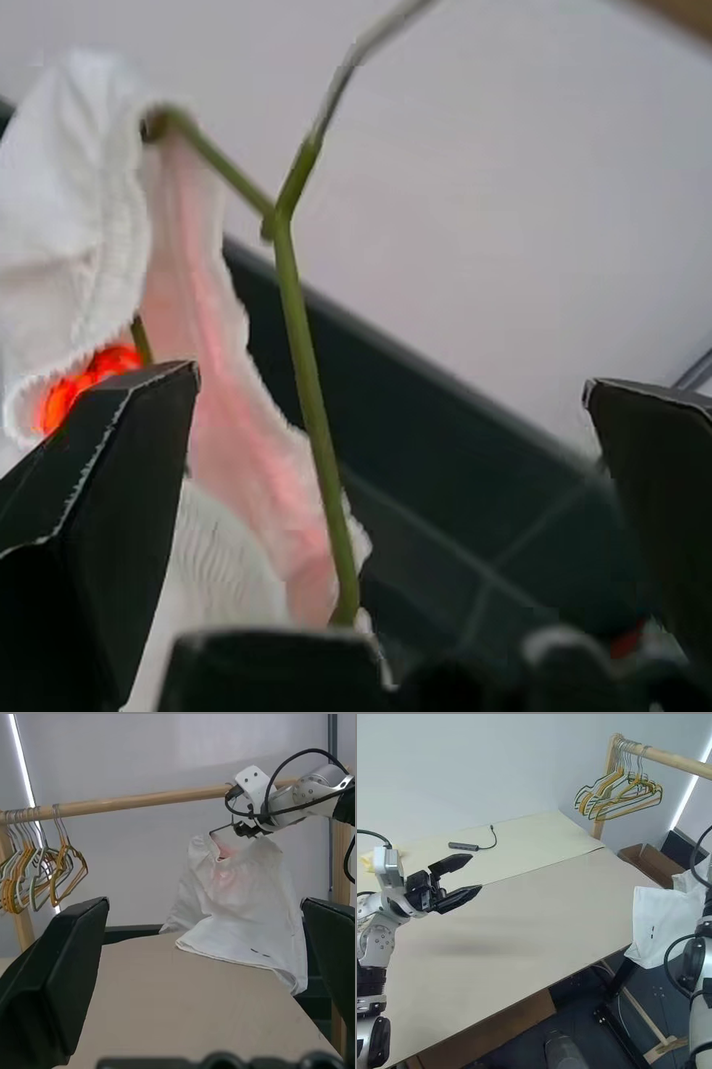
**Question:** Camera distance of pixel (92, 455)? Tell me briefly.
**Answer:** 6.6 centimetres or so.

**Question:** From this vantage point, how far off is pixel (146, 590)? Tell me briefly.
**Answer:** Maybe 7.8 centimetres.

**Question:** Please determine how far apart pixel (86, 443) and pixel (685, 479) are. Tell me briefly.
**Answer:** Just about 7.0 centimetres.

